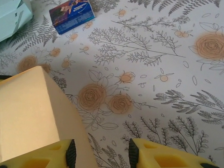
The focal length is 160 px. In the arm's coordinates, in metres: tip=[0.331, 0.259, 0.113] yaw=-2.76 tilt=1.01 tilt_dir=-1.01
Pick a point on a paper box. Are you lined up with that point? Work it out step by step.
Paper box: pixel (28, 109)
Going straight down, the gripper lands at: (128, 163)
Error right in the picture ≈ -0.052 m
Error up in the picture ≈ 0.027 m
Picture right, in the arm's axes = (cos(yaw), sin(yaw)) = (cos(-2.76), sin(-2.76)) = (-0.928, -0.372)
Picture up, in the arm's axes = (-sin(yaw), cos(yaw)) = (0.372, -0.928)
Move = error right × picture right + error up × picture up = -0.052 × (-0.928, -0.372) + 0.027 × (0.372, -0.928) = (0.058, -0.006) m
Target = tip + move = (0.331, 0.259) + (0.058, -0.006) = (0.389, 0.253) m
Distance to move = √(0.058² + (-0.006)²) = 0.058 m
Lined up (within 0.02 m)? 0.058 ≥ 0.02, so no
